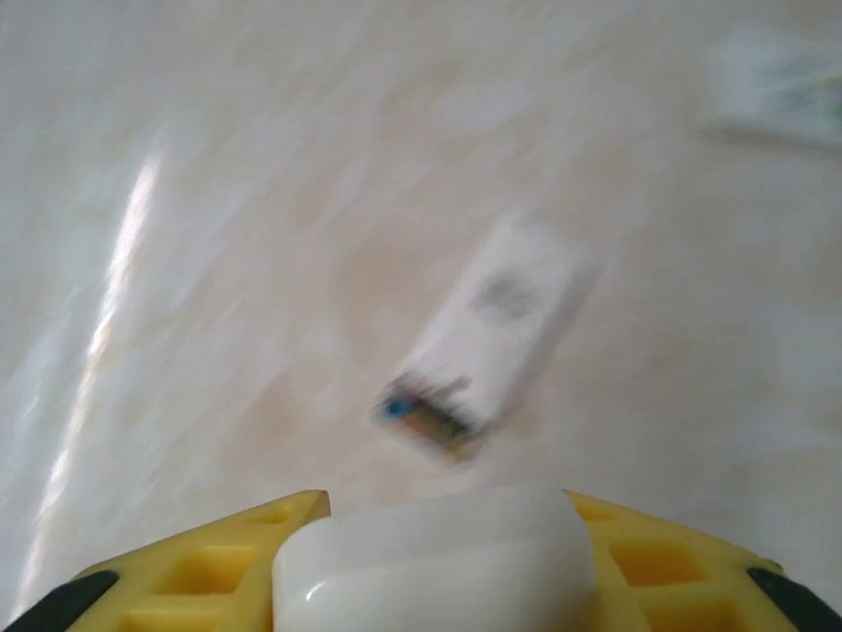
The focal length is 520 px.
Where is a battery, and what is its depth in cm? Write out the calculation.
Position in the image: (521, 290)
Edge pixels: (423, 437), (558, 235)
Apparent size = √((558 − 423)² + (437 − 235)²) = 243 px
Actual size ≈ 12.6 cm
Depth = focal length × actual size ÷ apparent size = 520 × 12.6 ÷ 243 = 27.0 cm
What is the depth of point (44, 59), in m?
0.23
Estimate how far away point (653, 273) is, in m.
0.28
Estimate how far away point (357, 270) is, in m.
0.25
